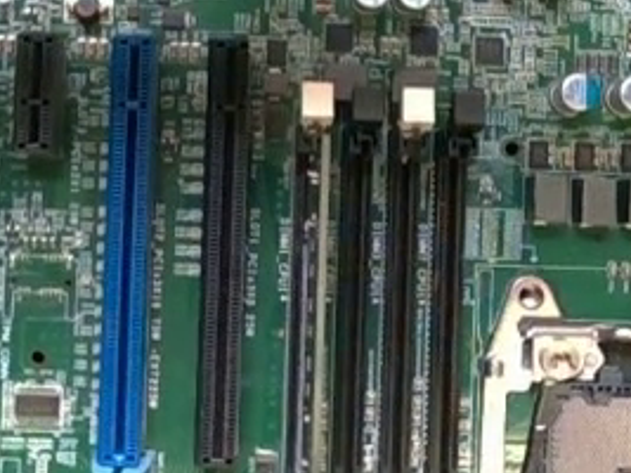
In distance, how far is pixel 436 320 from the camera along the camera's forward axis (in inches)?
8.20

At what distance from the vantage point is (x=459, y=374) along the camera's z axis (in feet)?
0.686

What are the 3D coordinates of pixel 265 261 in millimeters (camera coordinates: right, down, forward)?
(-11, 5, 205)

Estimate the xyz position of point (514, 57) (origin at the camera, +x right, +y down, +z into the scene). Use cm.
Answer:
(4.4, -4.0, 20.9)

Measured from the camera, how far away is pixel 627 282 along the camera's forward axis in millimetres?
213

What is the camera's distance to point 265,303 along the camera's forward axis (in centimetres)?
20.6

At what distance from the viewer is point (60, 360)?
0.202 m

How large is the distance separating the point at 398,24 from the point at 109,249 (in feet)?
0.263

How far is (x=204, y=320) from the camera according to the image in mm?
202

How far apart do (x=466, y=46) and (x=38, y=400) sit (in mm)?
123

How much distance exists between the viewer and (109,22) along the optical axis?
201 mm

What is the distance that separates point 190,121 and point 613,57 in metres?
0.095

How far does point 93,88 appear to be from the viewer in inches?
7.91

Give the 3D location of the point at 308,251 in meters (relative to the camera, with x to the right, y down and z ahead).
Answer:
(-0.002, 0.003, 0.205)

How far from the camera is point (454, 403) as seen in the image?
209 millimetres

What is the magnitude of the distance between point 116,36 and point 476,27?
7.9 cm

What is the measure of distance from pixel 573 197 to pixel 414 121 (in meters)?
0.044

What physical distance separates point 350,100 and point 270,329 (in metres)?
0.053
